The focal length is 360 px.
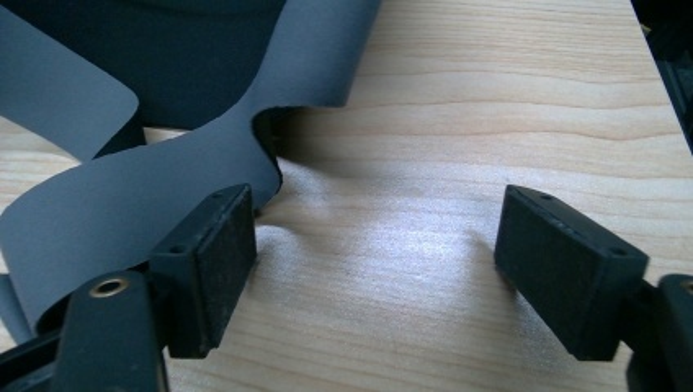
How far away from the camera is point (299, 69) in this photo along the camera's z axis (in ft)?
0.233

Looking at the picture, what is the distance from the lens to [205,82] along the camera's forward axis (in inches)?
5.49

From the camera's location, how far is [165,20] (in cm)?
15.6

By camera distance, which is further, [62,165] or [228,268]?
[62,165]

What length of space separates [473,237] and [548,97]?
6.9cm

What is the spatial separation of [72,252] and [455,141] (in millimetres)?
118

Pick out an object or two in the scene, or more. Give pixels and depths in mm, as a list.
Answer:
- grey strap (121,196): 92 mm

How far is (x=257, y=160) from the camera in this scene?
0.372 ft

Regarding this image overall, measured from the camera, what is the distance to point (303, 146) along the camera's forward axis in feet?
0.418

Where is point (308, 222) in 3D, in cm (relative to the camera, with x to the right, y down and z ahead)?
(-1.2, 0.9, 11.4)

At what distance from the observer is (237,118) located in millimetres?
114

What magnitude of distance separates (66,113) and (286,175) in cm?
7.8

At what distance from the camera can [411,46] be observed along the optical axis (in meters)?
0.150

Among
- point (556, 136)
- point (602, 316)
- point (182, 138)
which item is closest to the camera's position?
point (602, 316)

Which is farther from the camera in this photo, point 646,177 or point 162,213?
point 646,177

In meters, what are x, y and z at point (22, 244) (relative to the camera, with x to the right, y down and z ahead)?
(-0.075, 0.011, 0.082)

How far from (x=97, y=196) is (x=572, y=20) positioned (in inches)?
7.69

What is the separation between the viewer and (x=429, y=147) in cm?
12.7
